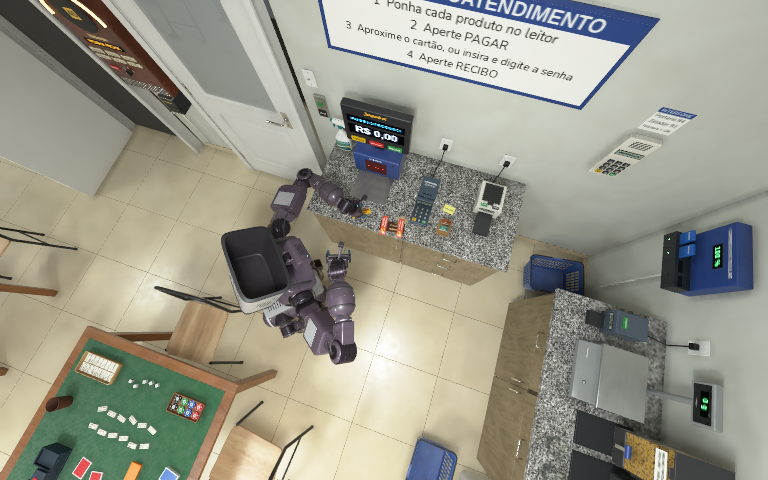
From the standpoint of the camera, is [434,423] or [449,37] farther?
[434,423]

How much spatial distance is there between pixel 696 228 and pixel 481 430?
1.95 metres

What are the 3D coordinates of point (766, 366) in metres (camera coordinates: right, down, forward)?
(1.538, 0.509, 1.194)

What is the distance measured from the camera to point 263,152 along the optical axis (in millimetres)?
2573

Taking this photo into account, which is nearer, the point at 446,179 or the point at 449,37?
the point at 449,37

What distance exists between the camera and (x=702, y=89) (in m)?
1.08

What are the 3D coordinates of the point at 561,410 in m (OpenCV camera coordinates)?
(0.935, 0.898, 1.564)

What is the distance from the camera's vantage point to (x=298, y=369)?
2460mm

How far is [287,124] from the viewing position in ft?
6.58

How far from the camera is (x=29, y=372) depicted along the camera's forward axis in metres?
2.49

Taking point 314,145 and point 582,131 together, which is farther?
point 314,145

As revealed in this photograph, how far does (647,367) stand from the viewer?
1520 mm

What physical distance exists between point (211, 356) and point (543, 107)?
2.50 metres

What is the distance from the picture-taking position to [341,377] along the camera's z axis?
7.994 feet

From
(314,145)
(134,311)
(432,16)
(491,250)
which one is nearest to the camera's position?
(432,16)

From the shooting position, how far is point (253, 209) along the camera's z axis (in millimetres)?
2882

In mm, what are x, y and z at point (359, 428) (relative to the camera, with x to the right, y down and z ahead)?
(-192, 1479, 2329)

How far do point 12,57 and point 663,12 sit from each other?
3.84 m

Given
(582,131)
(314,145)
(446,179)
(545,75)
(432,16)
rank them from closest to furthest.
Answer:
(432,16) < (545,75) < (582,131) < (446,179) < (314,145)

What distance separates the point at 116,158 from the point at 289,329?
276.1cm

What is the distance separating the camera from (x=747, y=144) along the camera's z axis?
1.21m

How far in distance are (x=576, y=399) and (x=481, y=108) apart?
5.249ft

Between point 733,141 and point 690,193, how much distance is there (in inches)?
16.30
